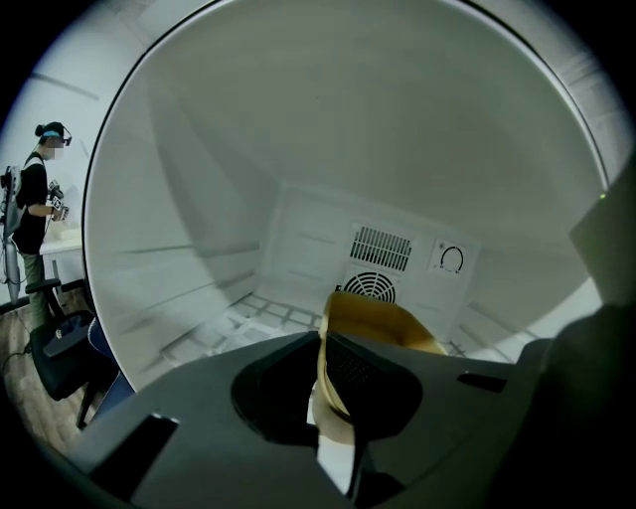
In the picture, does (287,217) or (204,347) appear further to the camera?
(287,217)

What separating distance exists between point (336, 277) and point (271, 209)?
0.466 feet

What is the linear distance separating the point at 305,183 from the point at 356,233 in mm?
101

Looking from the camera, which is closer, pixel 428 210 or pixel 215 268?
pixel 215 268

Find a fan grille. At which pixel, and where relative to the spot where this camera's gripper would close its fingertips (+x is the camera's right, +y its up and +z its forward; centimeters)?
(369, 285), offset (6.6, 0.8, 10.4)

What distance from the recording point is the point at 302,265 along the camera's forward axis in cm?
22.8

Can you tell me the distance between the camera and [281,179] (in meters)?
0.194

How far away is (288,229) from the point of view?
0.225 m

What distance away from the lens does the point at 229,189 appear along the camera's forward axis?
0.121m

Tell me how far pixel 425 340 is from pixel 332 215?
0.199 metres

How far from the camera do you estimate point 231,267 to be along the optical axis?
0.162 meters

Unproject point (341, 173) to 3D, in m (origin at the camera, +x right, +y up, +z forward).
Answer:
(0.024, 0.090, 0.152)

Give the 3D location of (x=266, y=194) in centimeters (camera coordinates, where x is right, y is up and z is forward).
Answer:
(-7.1, 8.3, 18.9)

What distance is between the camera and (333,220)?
0.216m

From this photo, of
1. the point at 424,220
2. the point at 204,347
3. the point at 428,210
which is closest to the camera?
the point at 204,347

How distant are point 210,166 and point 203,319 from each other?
0.486 feet

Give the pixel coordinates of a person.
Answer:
(40, 189)

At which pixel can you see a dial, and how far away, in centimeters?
(451, 258), 19.7 centimeters

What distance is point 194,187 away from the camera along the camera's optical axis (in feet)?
0.282

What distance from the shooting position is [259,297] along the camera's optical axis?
228mm
